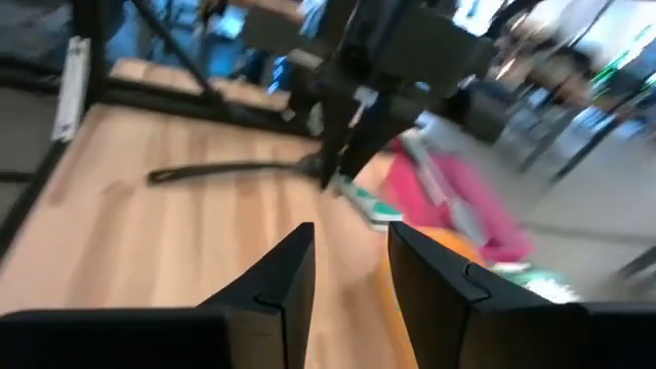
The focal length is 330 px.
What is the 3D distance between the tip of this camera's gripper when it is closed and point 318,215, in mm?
443

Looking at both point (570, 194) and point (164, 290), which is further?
point (570, 194)

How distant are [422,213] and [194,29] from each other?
2.550 m

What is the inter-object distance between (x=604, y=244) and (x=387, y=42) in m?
3.434

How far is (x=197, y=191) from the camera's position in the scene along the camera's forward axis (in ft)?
1.633

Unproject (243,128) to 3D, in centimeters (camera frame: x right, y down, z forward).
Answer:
(-16.6, -10.7, 66.1)

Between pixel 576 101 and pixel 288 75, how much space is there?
335.7 cm

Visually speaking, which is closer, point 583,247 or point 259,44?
point 259,44

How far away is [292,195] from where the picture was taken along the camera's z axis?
22.24 inches

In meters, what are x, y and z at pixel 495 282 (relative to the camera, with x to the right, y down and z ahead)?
(0.034, 0.020, 0.068)

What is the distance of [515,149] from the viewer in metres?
3.496

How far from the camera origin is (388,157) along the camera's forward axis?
2.549 ft

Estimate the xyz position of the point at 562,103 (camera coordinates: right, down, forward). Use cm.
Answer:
(220.9, -75.1, 312.0)

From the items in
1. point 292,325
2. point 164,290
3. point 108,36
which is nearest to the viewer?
point 292,325

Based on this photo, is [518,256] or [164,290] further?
[518,256]

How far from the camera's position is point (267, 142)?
2.143 ft

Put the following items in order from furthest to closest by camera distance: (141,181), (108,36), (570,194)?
(570,194), (108,36), (141,181)

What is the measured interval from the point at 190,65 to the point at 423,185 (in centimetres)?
47.3

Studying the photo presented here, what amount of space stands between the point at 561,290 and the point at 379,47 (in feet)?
1.605

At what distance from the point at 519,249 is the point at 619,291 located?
2.473m

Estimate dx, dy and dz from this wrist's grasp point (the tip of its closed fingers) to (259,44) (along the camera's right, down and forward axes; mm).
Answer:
(-49, -98, 83)

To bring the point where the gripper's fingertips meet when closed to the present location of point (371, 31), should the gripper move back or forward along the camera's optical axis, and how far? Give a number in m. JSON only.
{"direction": "forward", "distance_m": 0.081}

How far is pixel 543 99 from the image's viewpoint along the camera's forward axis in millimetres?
3271

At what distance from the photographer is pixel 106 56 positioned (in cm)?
52.8

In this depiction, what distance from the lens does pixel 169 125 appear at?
1.933 feet

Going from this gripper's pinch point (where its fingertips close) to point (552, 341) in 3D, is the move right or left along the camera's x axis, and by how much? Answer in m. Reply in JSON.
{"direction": "right", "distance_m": 0.018}

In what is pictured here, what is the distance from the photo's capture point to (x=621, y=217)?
3.247 metres
